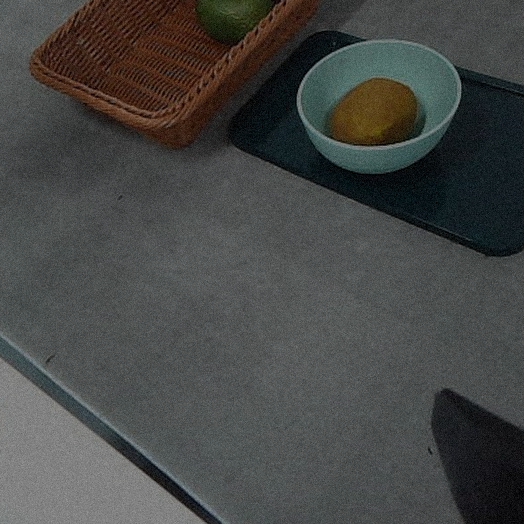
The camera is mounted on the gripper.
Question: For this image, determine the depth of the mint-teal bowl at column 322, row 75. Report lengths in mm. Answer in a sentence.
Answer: The range from the camera to the mint-teal bowl at column 322, row 75 is 491 mm.

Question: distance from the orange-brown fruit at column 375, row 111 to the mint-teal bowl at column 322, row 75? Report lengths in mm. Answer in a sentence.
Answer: The distance of the orange-brown fruit at column 375, row 111 from the mint-teal bowl at column 322, row 75 is about 61 mm.

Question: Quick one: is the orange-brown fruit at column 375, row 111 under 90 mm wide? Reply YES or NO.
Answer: YES

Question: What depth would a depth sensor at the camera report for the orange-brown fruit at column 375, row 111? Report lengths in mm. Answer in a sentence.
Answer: From the lens, the orange-brown fruit at column 375, row 111 is about 457 mm away.

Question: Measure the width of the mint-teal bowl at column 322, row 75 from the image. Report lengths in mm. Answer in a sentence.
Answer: The width across the mint-teal bowl at column 322, row 75 works out to 116 mm.

